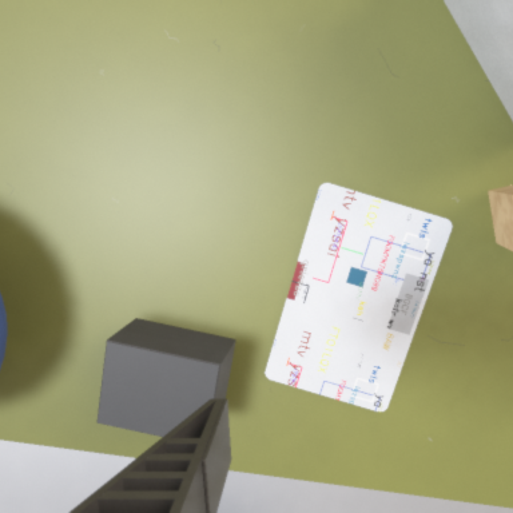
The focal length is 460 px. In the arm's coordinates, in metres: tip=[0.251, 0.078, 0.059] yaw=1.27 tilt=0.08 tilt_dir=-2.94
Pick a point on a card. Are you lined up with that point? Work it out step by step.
Card: pixel (356, 297)
Spot straight below the gripper: (364, 317)
Offset right in the picture ≈ -0.003 m
Offset up in the picture ≈ 0.009 m
Picture right, in the arm's axes = (cos(yaw), sin(yaw)) = (cos(1.27), sin(1.27)) = (0.296, 0.955)
Picture up, in the arm's axes = (-sin(yaw), cos(yaw)) = (-0.955, 0.296)
Move = offset right × picture right + offset up × picture up = -0.003 × (0.296, 0.955) + 0.009 × (-0.955, 0.296) = (-0.009, 0.000) m
Goal = tip + move = (0.251, 0.078) + (-0.009, 0.000) = (0.242, 0.078) m
Distance to move = √((-0.009)² + 0.000²) = 0.009 m
Lined up (within 0.02 m)? 0.009 < 0.02, so yes
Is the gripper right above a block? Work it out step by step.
Block: pixel (160, 376)
Spot straight below the gripper: (364, 317)
Offset right in the picture ≈ -0.076 m
Offset up in the picture ≈ -0.015 m
Picture right, in the arm's axes = (cos(yaw), sin(yaw)) = (cos(1.27), sin(1.27)) = (0.296, 0.955)
Picture up, in the arm's axes = (-sin(yaw), cos(yaw)) = (-0.955, 0.296)
Move = offset right × picture right + offset up × picture up = -0.076 × (0.296, 0.955) + (-0.015) × (-0.955, 0.296) = (-0.008, -0.077) m
Goal = tip + move = (0.251, 0.078) + (-0.008, -0.077) = (0.243, 0.001) m
Distance to move = √((-0.008)² + (-0.077)²) = 0.077 m
Lined up (within 0.02 m)? 0.077 ≥ 0.02, so no
